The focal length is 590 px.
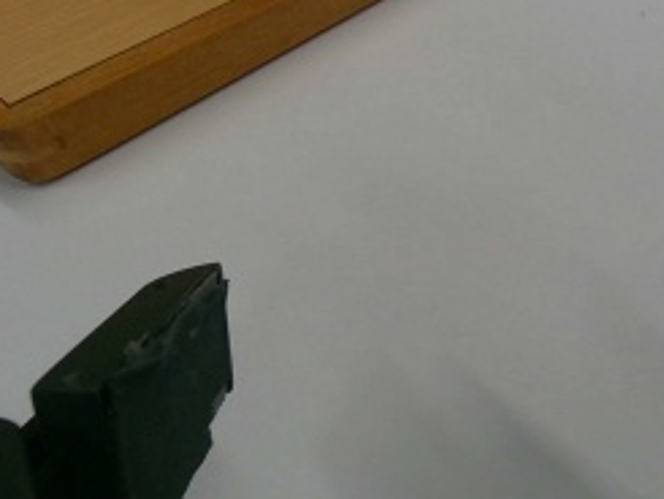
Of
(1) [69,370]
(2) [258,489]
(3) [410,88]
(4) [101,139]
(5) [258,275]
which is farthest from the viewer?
(3) [410,88]

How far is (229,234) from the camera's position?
16.2 centimetres

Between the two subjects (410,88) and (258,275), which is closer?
(258,275)

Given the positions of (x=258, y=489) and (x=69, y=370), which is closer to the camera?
(x=69, y=370)

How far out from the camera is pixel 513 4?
0.227 metres

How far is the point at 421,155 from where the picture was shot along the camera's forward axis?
0.178 metres

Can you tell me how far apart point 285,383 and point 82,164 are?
0.091 metres

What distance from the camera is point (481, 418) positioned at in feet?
0.427

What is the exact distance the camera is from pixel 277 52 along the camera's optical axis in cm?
20.3

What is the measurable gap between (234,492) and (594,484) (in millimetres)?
77

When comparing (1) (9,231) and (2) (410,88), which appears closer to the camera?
(1) (9,231)

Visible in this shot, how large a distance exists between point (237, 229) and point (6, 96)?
6.7 centimetres

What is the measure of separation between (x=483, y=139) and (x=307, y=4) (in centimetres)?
7.5

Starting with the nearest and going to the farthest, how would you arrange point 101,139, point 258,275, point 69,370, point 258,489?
point 69,370 → point 258,489 → point 258,275 → point 101,139

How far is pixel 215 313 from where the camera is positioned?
3.55 inches

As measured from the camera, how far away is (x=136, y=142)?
0.601ft

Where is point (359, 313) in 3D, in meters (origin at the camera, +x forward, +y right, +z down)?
(0.147, 0.007, 0.016)

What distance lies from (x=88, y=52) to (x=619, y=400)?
167 mm

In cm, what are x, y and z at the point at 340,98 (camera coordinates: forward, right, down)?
(19.4, 0.3, -4.9)

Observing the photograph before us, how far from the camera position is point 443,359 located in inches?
5.47

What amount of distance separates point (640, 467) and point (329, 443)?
0.069 meters

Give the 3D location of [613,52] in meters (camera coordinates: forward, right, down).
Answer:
(0.209, 0.105, -0.073)

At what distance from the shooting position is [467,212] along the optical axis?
0.540ft
